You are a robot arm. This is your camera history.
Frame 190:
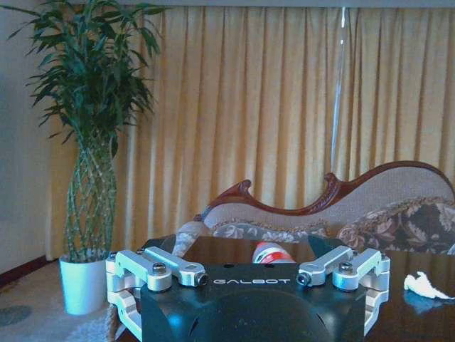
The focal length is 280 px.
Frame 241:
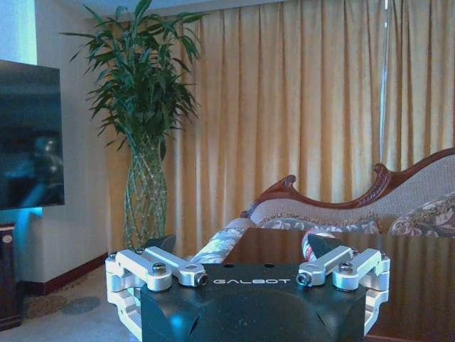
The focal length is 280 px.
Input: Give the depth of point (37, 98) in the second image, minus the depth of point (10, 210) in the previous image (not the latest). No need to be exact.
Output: -29 cm
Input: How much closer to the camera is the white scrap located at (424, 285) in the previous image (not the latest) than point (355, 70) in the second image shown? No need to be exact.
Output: 180 cm
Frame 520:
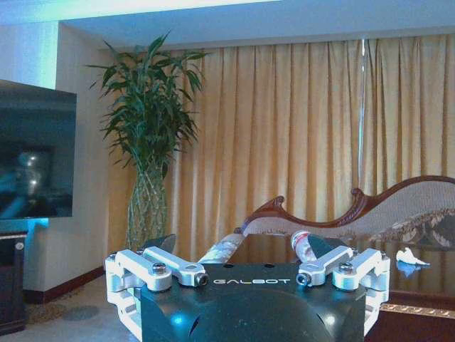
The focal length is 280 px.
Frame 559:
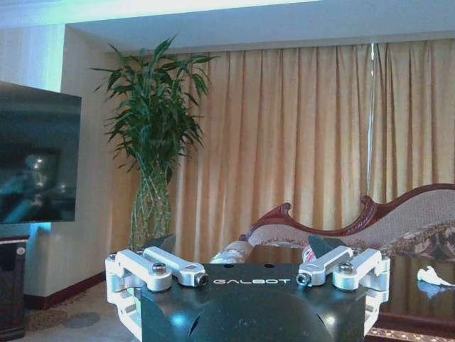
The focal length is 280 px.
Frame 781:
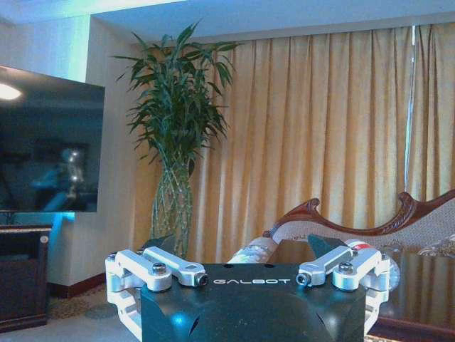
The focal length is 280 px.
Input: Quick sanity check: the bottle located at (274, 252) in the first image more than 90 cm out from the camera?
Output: No
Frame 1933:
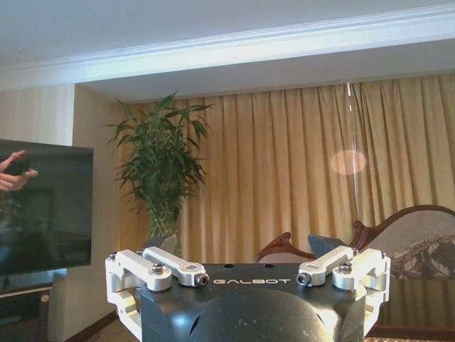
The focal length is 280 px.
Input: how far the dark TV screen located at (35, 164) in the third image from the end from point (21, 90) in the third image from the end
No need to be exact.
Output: 50 cm
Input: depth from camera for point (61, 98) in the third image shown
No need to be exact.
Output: 207 cm
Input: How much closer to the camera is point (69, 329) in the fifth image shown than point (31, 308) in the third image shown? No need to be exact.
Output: 34 cm
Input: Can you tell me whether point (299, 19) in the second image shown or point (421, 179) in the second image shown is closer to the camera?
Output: Point (421, 179) in the second image shown
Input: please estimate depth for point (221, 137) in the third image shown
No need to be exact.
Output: 278 cm
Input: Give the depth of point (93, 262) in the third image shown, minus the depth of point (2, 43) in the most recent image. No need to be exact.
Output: 49 cm
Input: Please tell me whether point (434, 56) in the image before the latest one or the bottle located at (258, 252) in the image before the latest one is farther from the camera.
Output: Point (434, 56) in the image before the latest one
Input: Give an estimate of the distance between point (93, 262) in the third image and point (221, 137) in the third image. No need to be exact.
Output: 177 cm
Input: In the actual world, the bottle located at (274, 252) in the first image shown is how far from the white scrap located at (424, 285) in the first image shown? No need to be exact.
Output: 26 cm
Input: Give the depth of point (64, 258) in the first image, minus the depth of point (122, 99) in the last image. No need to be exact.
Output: -118 cm
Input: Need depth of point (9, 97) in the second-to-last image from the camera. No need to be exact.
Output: 179 cm
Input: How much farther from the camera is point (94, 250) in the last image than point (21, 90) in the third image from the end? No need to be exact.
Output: 77 cm
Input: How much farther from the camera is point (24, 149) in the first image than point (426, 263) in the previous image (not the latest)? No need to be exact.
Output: 159 cm
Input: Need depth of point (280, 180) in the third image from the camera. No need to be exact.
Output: 266 cm
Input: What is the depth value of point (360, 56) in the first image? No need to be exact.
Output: 234 cm
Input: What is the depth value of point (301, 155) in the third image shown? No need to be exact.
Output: 263 cm
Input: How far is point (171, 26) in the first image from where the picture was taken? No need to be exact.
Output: 243 cm
